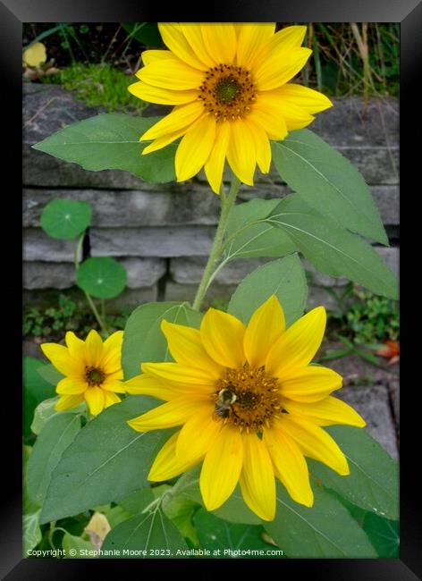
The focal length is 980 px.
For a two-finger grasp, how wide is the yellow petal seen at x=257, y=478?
18 mm

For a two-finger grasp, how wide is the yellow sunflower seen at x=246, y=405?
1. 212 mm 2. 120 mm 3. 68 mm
2. 120 mm

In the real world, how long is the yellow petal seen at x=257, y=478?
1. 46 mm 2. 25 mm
1. 46 mm

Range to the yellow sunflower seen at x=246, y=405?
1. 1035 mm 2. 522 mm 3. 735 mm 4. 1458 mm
2. 522 mm

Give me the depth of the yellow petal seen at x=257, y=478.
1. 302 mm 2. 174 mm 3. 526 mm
3. 526 mm

